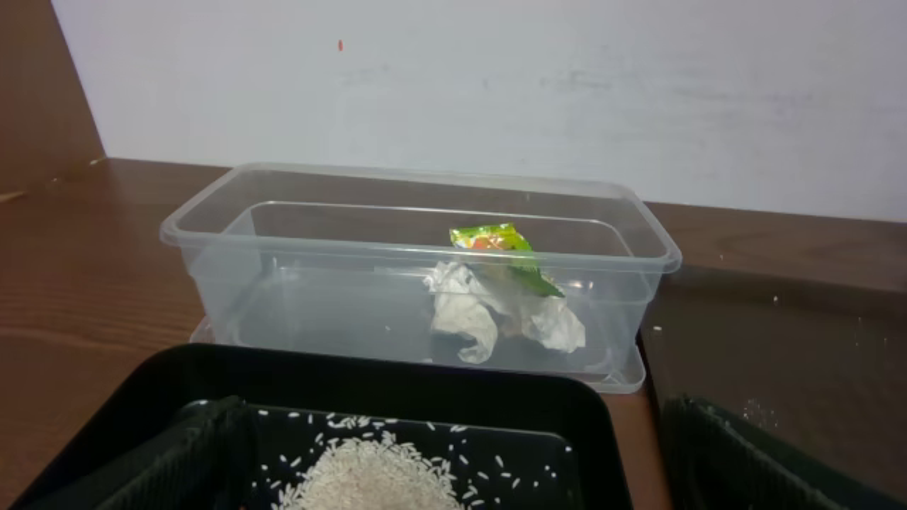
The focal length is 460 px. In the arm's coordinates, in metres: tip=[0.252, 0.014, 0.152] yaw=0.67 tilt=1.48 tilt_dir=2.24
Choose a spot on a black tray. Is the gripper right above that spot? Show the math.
Black tray: at (536, 418)
Where the gripper would land: below the image
Offset right in the image ≈ 0.062 m
Offset up in the image ≈ 0.130 m
Image right, in the arm's axes = (cos(yaw), sin(yaw)) = (cos(0.67), sin(0.67)) = (0.784, 0.621)
Image up, in the arm's axes = (-sin(yaw), cos(yaw)) = (-0.621, 0.784)
Move = offset right × image right + offset up × image up = 0.062 × (0.784, 0.621) + 0.130 × (-0.621, 0.784) = (-0.032, 0.140) m
Goal = tip + move = (0.252, 0.014) + (-0.032, 0.140) = (0.220, 0.154) m
Length of the move = √((-0.032)² + 0.140²) = 0.144 m
Lined up (within 0.02 m)? 0.144 ≥ 0.02, so no
